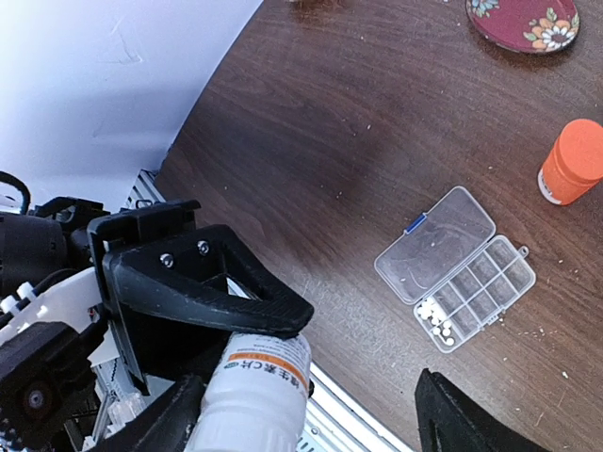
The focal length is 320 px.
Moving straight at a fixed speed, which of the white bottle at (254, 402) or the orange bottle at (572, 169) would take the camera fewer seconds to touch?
The white bottle.

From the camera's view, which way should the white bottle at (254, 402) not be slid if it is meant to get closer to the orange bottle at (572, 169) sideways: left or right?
Left.

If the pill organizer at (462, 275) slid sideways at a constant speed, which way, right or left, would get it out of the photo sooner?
Right.

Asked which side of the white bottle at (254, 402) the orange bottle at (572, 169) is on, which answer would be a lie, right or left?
Left.

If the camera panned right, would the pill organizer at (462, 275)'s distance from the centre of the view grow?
No.

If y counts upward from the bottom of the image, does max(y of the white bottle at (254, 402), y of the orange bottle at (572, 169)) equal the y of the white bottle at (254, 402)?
No.

